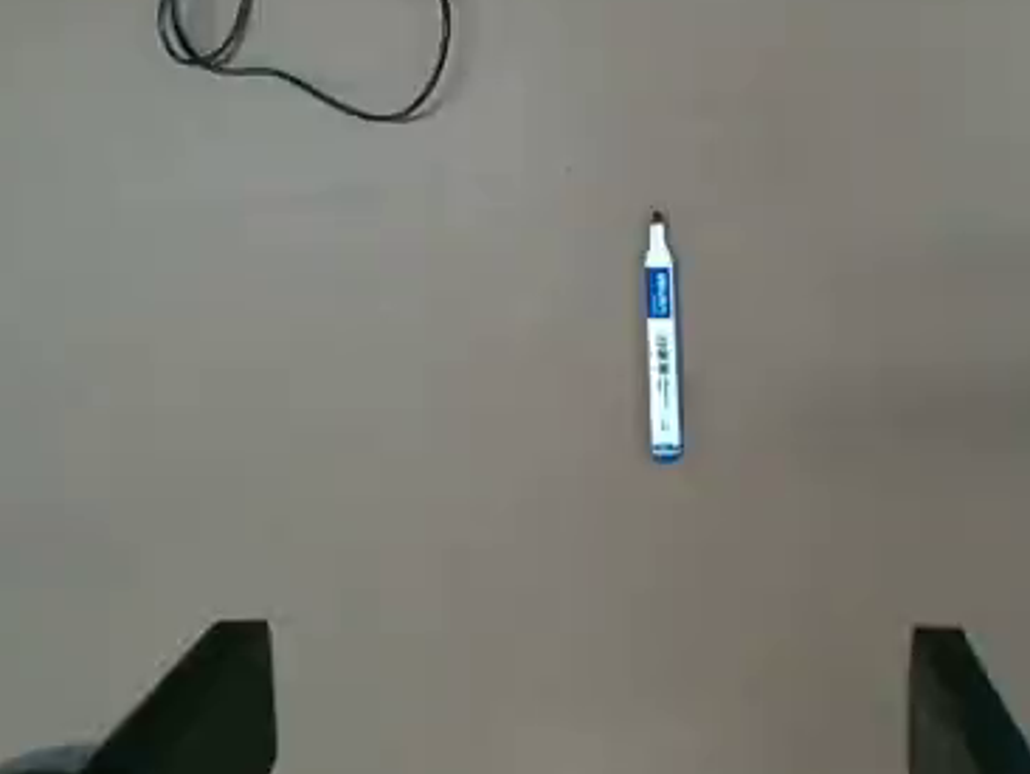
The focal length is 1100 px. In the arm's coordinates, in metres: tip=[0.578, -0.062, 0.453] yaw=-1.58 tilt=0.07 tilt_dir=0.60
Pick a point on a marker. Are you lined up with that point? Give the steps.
Marker: pixel (659, 333)
Going straight down, the gripper lands at: (686, 322)
Offset right in the picture ≈ -0.014 m
Offset up in the picture ≈ -0.005 m
Picture right, in the arm's axes = (cos(yaw), sin(yaw)) = (cos(-1.58), sin(-1.58)) = (-0.009, -1.000)
Picture up, in the arm's axes = (-sin(yaw), cos(yaw)) = (1.000, -0.009)
Move = offset right * picture right + offset up * picture up = -0.014 * (-0.009, -1.000) + (-0.005) * (1.000, -0.009) = (-0.005, 0.014) m
New position = tip + move = (0.578, -0.062) + (-0.005, 0.014) = (0.573, -0.048) m
Length of the move = sqrt((-0.005)^2 + 0.014^2) = 0.015 m
Lined up (within 0.02 m)? 0.015 < 0.02, so yes
